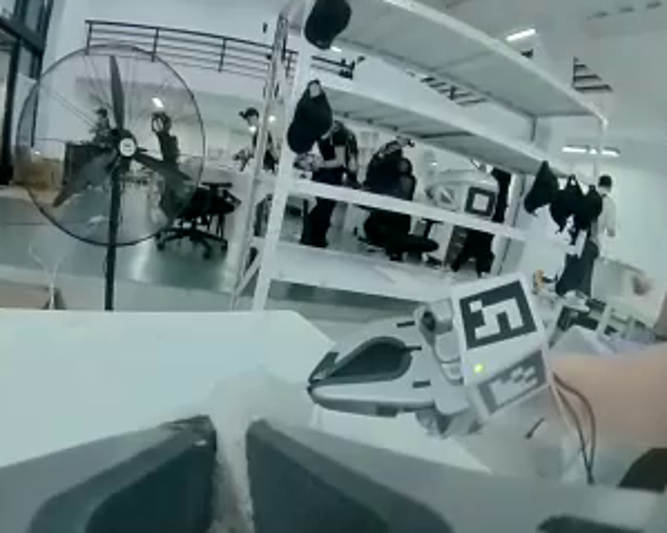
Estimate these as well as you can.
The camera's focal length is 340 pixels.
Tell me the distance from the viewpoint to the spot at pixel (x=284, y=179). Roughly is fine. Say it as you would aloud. one thousand two hundred fifty millimetres
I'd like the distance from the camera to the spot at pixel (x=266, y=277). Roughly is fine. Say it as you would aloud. one thousand three hundred thirty-five millimetres
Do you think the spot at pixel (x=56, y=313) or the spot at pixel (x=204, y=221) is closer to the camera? the spot at pixel (x=56, y=313)
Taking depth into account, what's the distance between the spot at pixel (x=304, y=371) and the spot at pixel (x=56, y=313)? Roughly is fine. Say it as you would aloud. four hundred thirty-two millimetres
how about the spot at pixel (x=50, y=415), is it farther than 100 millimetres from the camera yes
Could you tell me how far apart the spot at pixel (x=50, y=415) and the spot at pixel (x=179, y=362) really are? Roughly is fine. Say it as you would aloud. two hundred millimetres
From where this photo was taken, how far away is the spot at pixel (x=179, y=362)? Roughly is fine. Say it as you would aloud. four hundred forty-one millimetres
